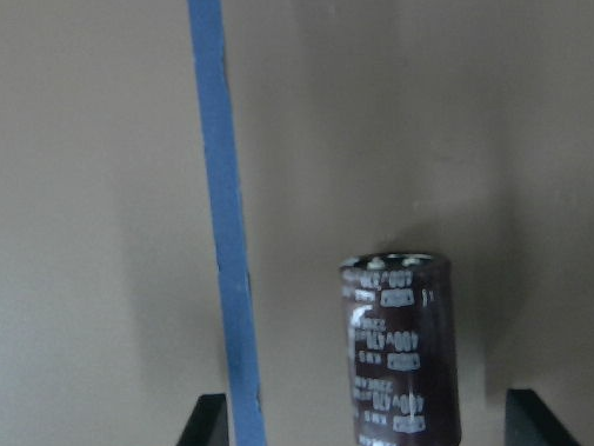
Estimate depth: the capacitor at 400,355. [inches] Somewhere near 5.4 in.
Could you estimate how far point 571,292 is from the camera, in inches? Somewhere near 6.1 in.
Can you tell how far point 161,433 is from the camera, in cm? Roughly 18.1 cm.
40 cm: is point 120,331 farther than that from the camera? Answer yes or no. No
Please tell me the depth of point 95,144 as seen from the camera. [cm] Its depth is about 17.0 cm.
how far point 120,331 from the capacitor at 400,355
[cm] I'd say 9.2 cm.
